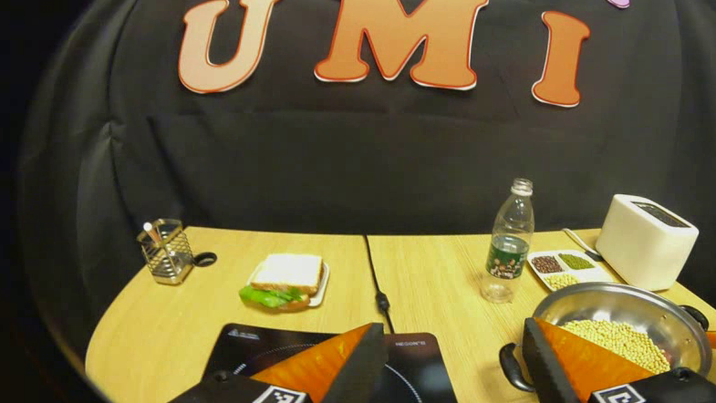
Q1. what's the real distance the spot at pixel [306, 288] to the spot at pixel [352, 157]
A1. 35.9 cm.

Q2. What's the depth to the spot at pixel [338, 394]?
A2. 8.4 cm.

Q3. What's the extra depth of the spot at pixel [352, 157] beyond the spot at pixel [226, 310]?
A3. 26.0 cm.

